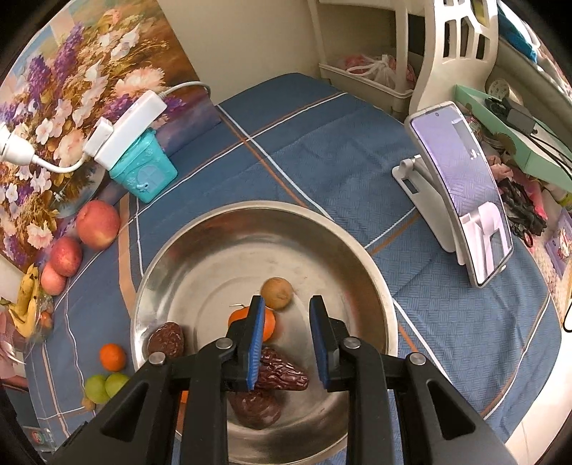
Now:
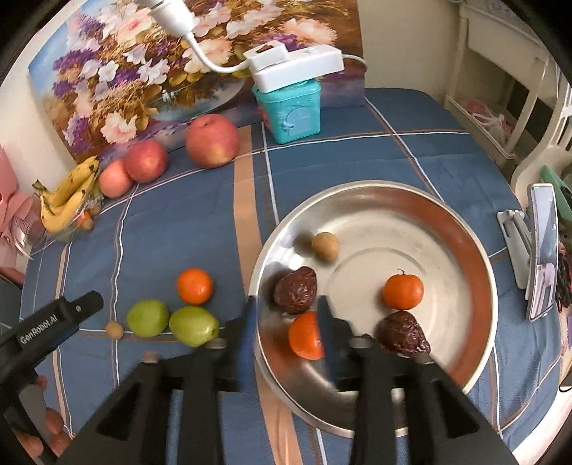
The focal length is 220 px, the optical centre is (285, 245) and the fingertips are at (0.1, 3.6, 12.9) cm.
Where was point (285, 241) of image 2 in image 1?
[148, 305]
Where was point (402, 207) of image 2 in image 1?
[243, 228]
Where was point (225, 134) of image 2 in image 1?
[99, 218]
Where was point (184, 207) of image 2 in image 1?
[95, 292]
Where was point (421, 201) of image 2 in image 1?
[257, 213]
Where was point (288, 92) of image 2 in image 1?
[125, 159]
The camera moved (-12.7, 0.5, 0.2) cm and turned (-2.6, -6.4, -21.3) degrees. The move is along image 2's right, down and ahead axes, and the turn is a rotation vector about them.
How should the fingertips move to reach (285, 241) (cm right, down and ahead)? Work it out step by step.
In image 1: (148, 305)
Lens distortion: too large to triangulate
Estimated depth ≈ 19.4 cm
Right of the camera = (x − centre x) × depth ÷ focal length = (285 − 285) × 19.4 ÷ 220 = 0.0 cm
Down from the camera = (y − centre y) × depth ÷ focal length = (241 − 245) × 19.4 ÷ 220 = -0.4 cm
From the fingertips = (right, down, depth) − fingertips = (0.0, -0.4, 19.4) − (0.1, 3.6, 12.9) = (-0.1, -4.0, 6.5) cm
Is that point where the fingertips would close? no
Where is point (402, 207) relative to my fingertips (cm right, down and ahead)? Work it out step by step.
In image 1: (243, 228)
Lens distortion: too large to triangulate
Estimated depth ≈ 20.0 cm
Right of the camera ≈ 12.0 cm
Down from the camera ≈ -3.9 cm
From the fingertips = (right, down, depth) − fingertips = (12.0, -3.9, 20.0) − (0.1, 3.6, 12.9) = (11.9, -7.5, 7.1) cm
Is that point where the fingertips would close? no
